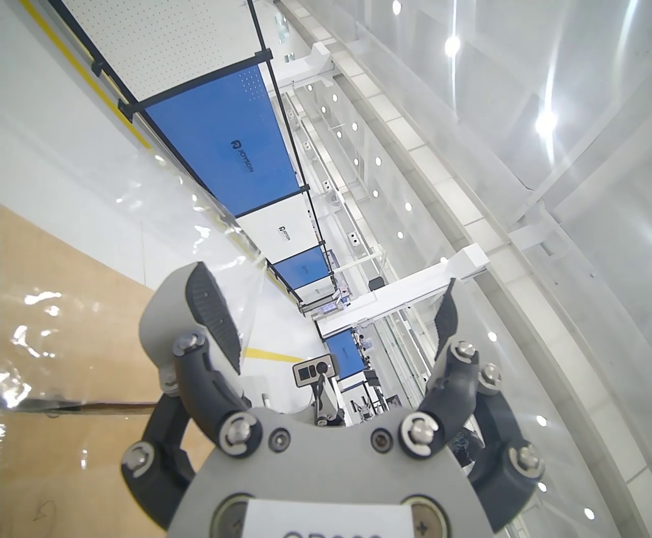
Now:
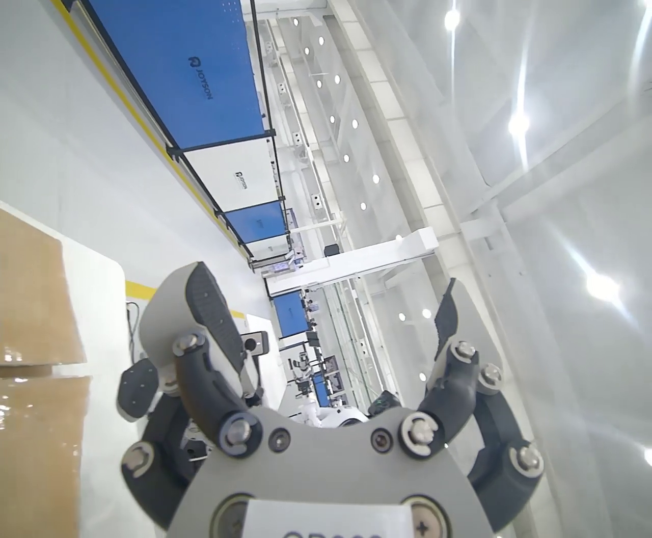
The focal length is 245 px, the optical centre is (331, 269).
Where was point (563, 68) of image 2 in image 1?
[575, 60]
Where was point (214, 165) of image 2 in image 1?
[260, 225]
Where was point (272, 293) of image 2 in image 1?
[324, 335]
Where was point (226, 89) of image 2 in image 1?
[263, 160]
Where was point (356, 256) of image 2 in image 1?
[402, 285]
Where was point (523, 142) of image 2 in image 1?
[554, 139]
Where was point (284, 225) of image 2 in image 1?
[327, 267]
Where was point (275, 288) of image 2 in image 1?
[326, 329]
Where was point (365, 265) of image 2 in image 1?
[413, 293]
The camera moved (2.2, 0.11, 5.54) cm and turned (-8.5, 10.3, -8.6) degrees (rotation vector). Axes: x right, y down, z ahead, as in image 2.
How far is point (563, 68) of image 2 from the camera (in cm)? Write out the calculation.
Match in image 1: (575, 60)
Lens distortion: too large to triangulate
Estimated depth ≈ 416.6 cm
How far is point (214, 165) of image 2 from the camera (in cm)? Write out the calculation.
Match in image 1: (260, 225)
Lens distortion: small
Without the rotation = (260, 225) rotated by (8.5, -10.3, 8.6) degrees = (216, 166)
Parallax in x = 216 - 214 = 2 px, too small to triangulate
Estimated depth ≈ 294.8 cm
